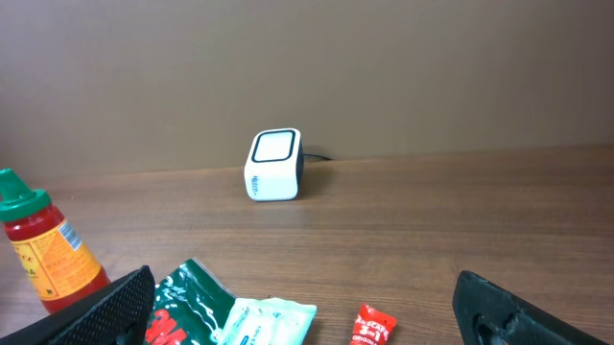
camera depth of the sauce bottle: 31.4 cm
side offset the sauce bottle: 24.5 cm to the left
